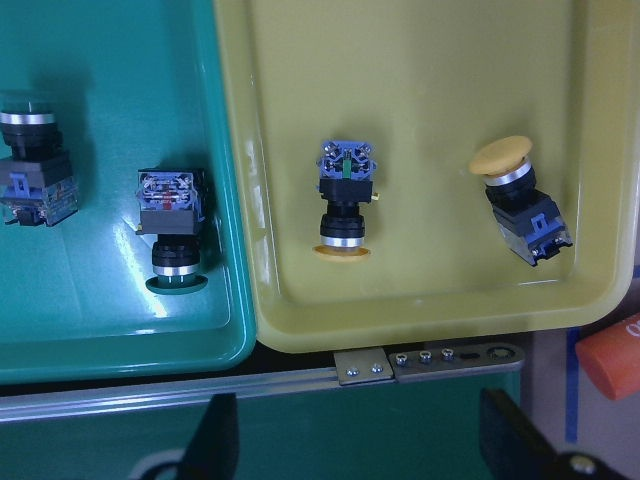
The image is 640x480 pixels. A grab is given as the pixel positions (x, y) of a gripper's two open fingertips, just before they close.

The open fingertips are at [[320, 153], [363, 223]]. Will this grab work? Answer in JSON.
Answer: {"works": false, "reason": "too_narrow"}

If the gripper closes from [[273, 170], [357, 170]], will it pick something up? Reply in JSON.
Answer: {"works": false, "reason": "finger_hits_object"}

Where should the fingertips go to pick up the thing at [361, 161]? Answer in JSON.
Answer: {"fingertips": [[300, 189], [383, 189]]}

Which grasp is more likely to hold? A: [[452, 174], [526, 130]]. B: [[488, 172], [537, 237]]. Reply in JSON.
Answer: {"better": "A", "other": "too_narrow"}

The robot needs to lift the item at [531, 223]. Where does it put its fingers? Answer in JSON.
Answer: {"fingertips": [[475, 216], [545, 178]]}

